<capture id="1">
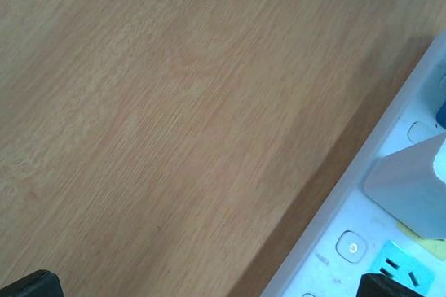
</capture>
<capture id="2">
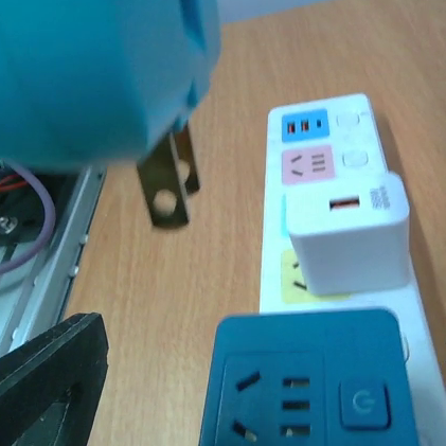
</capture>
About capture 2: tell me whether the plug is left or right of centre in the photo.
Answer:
right
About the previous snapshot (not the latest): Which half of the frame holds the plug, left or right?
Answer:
right
